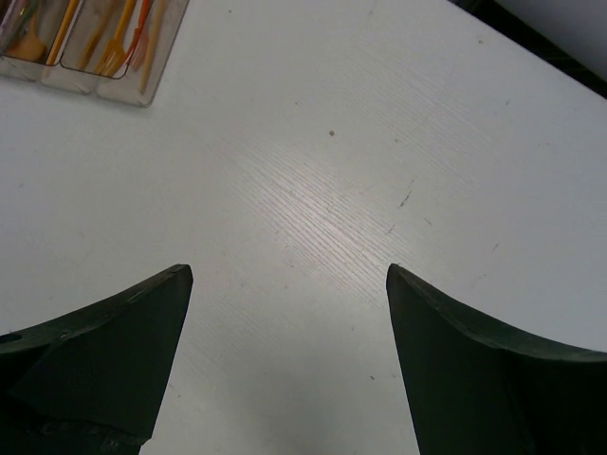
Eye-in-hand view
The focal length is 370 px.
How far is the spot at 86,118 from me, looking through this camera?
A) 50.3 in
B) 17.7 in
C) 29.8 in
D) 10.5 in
B) 17.7 in
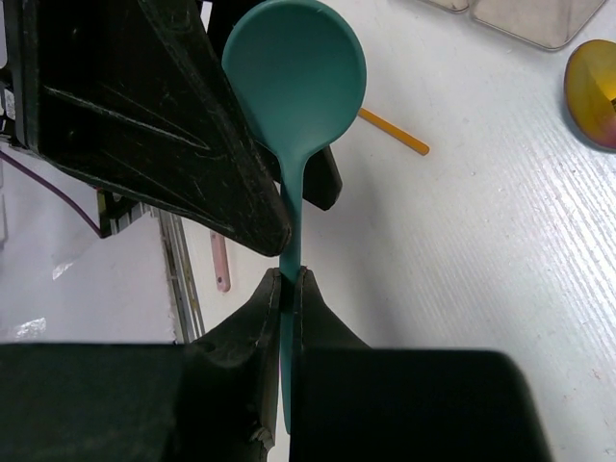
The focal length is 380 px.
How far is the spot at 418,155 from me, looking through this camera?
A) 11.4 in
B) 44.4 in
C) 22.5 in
A) 11.4 in
